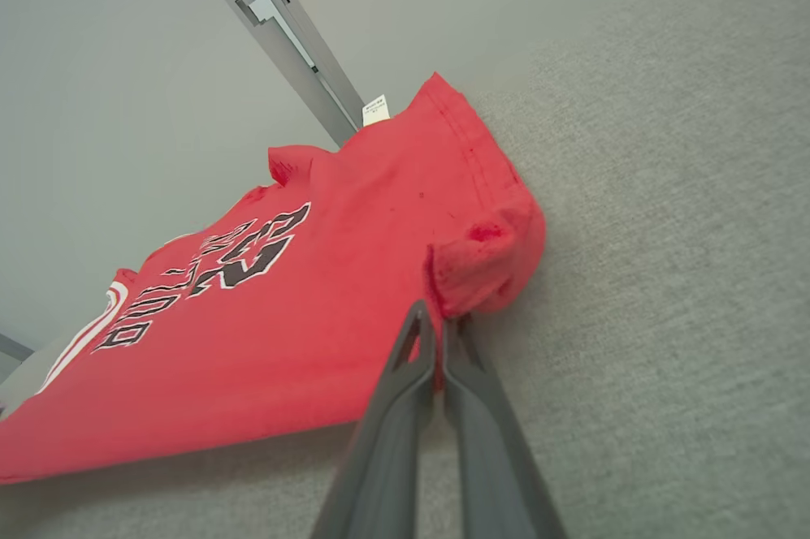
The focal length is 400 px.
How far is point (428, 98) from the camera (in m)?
0.275
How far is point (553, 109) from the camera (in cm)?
21.6
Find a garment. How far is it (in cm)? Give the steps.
Location: (231, 353)
Edges: (70, 471), (495, 145)
Apparent span = √((495 - 70)² + (471 - 145)²) = 536 px
True span ≈ 25.9 cm
Distance = focal length × true span / apparent span = 400 × 25.9 / 536 = 19.3 cm
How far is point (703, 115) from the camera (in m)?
0.161
